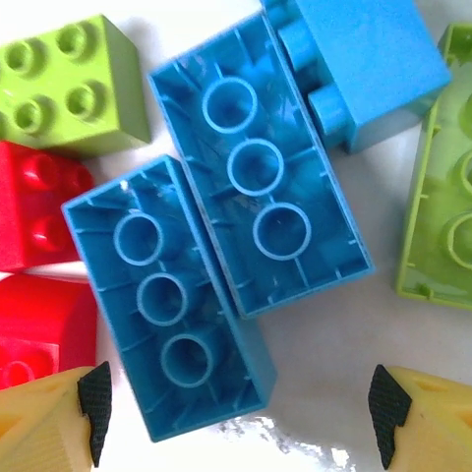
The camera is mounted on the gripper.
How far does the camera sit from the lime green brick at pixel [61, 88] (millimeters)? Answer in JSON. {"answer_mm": 103}
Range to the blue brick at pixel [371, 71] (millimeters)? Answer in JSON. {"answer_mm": 75}
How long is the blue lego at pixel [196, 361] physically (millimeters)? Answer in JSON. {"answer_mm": 64}
